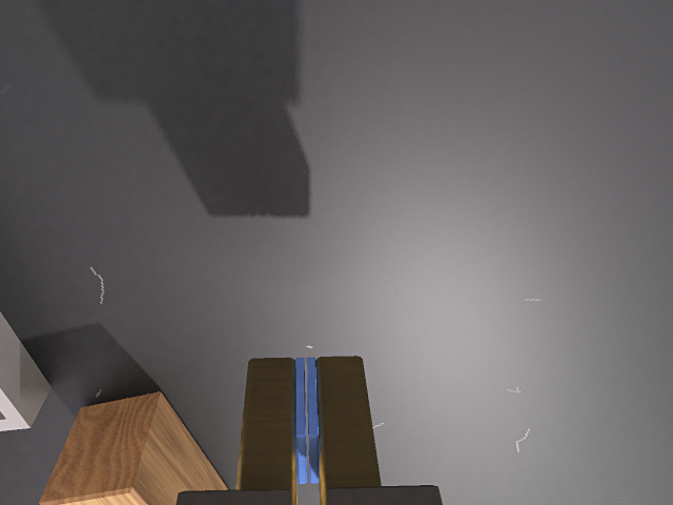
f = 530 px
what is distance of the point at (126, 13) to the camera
133mm
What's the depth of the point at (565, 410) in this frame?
232mm
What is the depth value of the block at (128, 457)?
193mm
